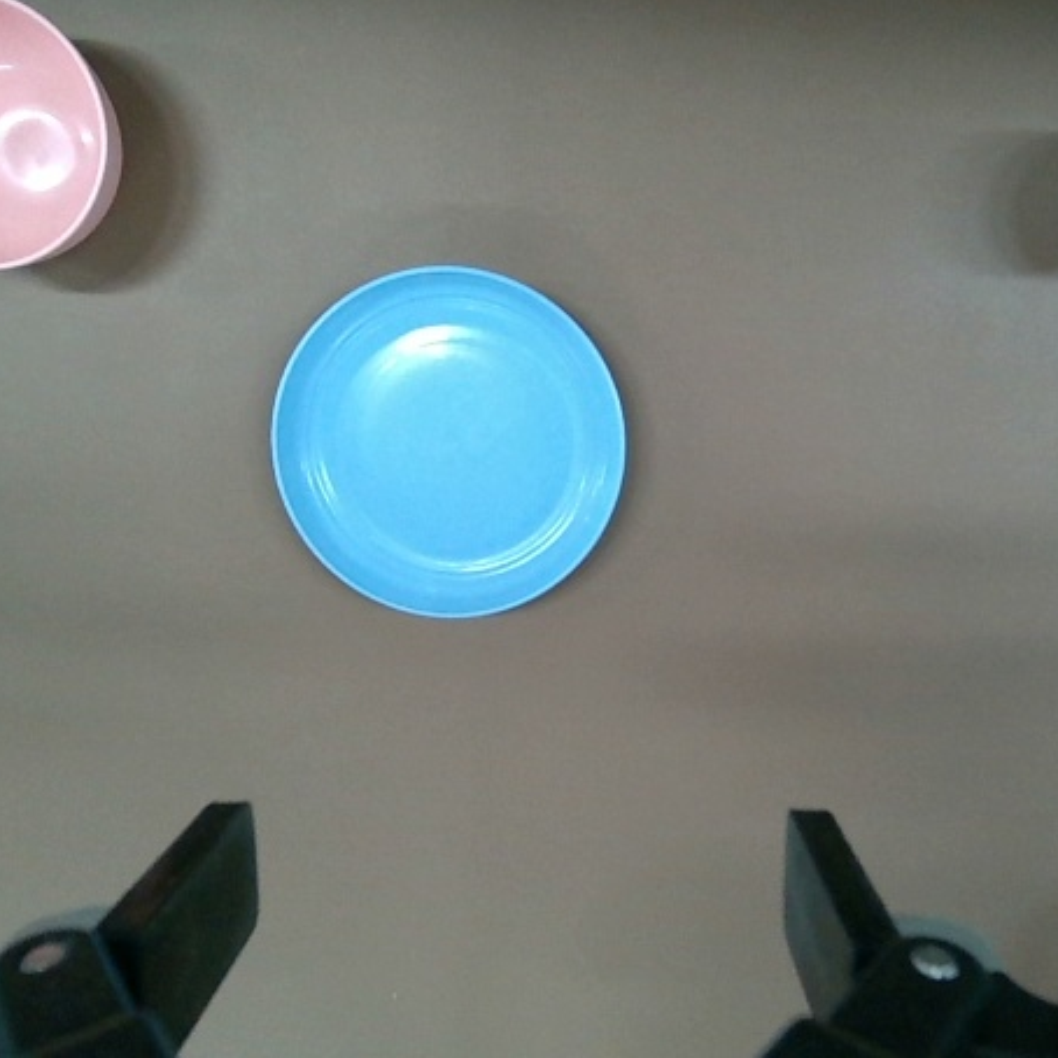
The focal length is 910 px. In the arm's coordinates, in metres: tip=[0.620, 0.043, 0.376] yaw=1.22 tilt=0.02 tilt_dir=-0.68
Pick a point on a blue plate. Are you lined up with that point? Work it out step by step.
Blue plate: at (446, 415)
Going straight down, the gripper lands at: (568, 519)
Gap right in the image ≈ -0.069 m
Gap up in the image ≈ 0.061 m
Image right, in the arm's axes = (cos(yaw), sin(yaw)) = (cos(1.22), sin(1.22)) = (0.344, 0.939)
Image up, in the arm's axes = (-sin(yaw), cos(yaw)) = (-0.939, 0.344)
Move = gap right · image right + gap up · image up = -0.069 · (0.344, 0.939) + 0.061 · (-0.939, 0.344) = (-0.081, -0.044) m
Goal = tip + move = (0.620, 0.043) + (-0.081, -0.044) = (0.539, -0.001) m
Distance to move = √((-0.081)² + (-0.044)²) = 0.092 m
Lined up (within 0.02 m)? 0.092 ≥ 0.02, so no
